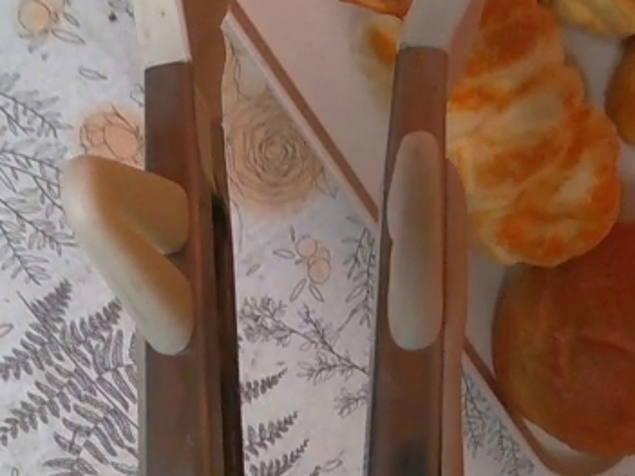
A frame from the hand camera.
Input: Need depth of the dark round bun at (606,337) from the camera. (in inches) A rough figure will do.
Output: Estimated at 10 in.
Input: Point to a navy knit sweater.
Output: I can't find the navy knit sweater in this picture.
